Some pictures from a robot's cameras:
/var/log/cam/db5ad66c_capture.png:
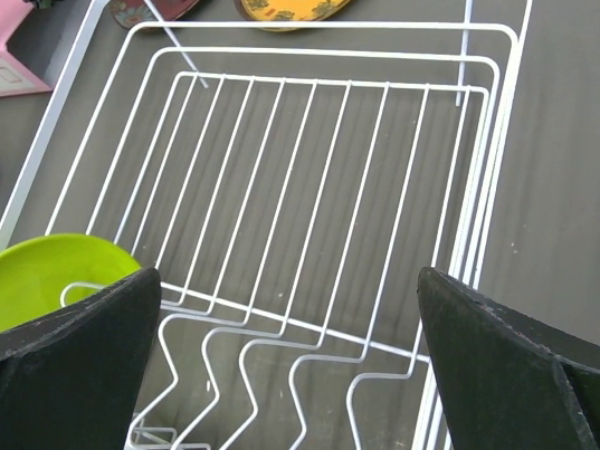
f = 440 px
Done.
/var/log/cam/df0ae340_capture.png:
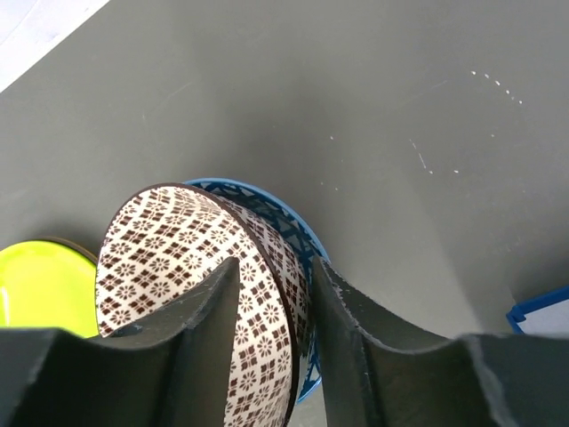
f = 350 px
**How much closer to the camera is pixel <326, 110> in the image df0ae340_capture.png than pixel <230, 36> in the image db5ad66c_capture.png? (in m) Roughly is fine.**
0.26m.

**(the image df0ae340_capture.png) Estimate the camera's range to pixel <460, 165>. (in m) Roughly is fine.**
0.18m.

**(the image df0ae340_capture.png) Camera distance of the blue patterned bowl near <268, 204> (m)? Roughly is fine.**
0.15m.

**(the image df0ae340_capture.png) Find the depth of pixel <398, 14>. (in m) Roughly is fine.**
0.18m.

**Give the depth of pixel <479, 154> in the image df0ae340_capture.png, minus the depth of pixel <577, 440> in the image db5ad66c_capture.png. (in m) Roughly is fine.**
0.11m.

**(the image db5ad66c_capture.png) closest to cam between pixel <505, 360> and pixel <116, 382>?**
Pixel <505, 360>.

